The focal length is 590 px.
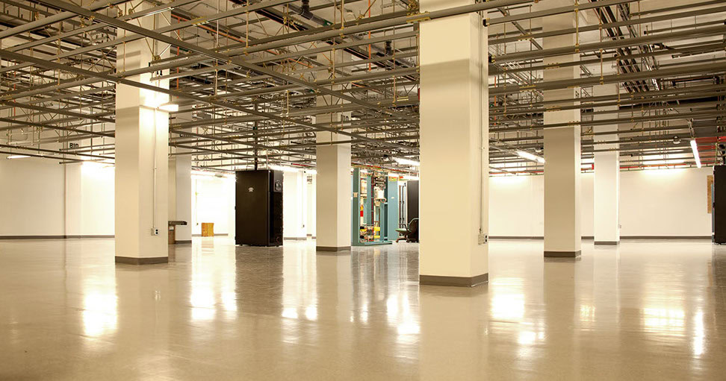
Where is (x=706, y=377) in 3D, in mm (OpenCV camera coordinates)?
(2170, 1185, 3738)

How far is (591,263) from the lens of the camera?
1405 cm

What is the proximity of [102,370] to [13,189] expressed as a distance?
2857 cm

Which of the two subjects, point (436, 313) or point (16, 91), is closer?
point (436, 313)

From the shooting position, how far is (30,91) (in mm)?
13617

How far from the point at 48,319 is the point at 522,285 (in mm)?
6597

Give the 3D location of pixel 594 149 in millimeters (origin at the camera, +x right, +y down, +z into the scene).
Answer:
(9218, -1633, 23500)

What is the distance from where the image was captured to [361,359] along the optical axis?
431cm

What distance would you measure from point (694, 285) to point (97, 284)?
372 inches

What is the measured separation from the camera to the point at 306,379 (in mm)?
3740

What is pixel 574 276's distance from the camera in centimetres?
1085

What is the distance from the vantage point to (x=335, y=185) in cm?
1888

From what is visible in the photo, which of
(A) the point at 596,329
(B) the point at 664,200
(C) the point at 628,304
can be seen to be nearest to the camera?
(A) the point at 596,329

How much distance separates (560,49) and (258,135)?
1074 cm

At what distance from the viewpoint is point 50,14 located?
547 inches

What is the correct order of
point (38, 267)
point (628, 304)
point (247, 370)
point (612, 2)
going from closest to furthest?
point (247, 370)
point (628, 304)
point (612, 2)
point (38, 267)

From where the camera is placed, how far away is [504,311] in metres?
6.62

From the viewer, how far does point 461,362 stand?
4195 mm

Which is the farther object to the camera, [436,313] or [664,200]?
[664,200]

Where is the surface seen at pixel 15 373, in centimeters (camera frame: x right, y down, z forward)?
(-231, 121, 392)

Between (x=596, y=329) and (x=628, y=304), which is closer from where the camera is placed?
(x=596, y=329)

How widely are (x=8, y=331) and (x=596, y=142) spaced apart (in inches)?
719

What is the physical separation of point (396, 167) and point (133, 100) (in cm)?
1967
